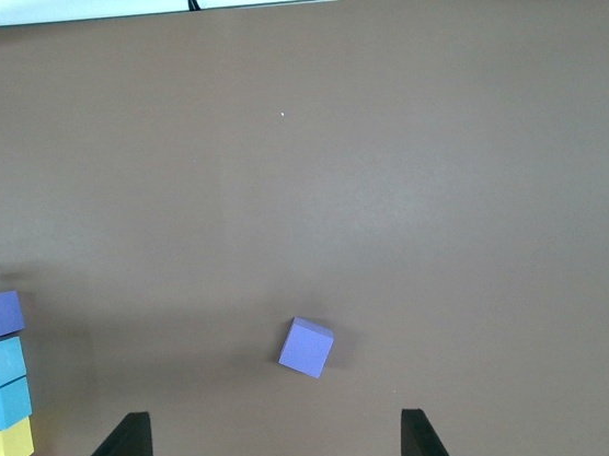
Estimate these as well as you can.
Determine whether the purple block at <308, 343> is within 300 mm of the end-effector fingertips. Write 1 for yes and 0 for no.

0

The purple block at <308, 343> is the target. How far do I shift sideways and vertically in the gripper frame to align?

19 mm right, 100 mm down

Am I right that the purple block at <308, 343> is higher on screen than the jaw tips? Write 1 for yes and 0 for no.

1

